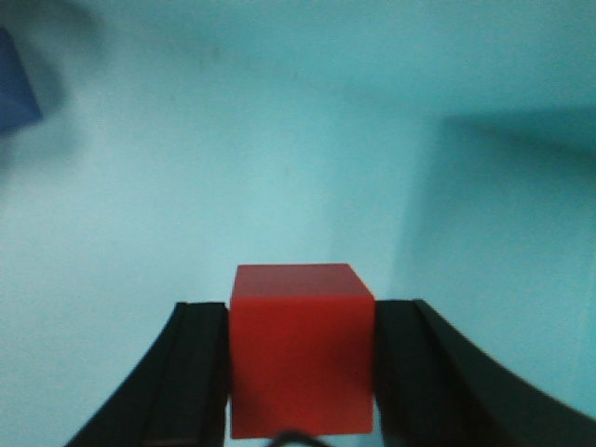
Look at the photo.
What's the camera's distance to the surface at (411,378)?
0.082m, roughly.
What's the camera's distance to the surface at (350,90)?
0.191m, roughly.
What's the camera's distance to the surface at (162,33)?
0.180m, roughly.
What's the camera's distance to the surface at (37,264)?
0.175m, roughly.
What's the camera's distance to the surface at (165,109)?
0.181m, roughly.
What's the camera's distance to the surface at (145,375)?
0.084m, roughly.
